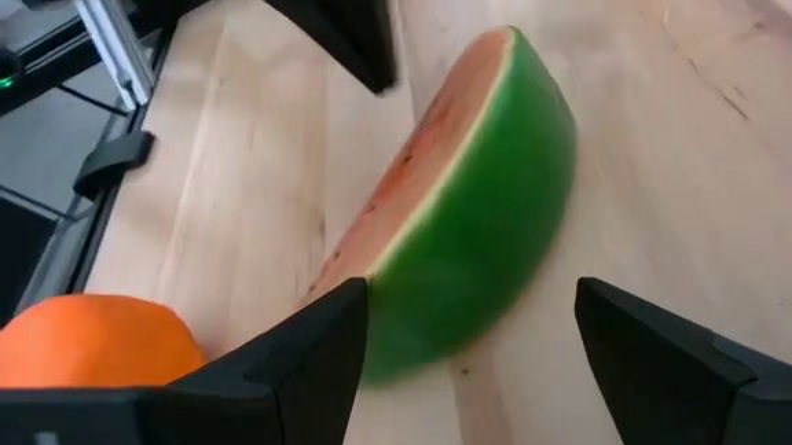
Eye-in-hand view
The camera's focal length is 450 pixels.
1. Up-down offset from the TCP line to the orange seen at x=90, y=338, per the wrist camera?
Down 2.5 centimetres.
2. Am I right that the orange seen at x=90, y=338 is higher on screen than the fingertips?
No.
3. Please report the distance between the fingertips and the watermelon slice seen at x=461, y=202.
About 2.3 centimetres.
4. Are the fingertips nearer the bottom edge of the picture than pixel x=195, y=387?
No.
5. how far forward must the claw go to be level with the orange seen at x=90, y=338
About 1.6 centimetres.
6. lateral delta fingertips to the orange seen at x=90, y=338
Left 11.6 centimetres.
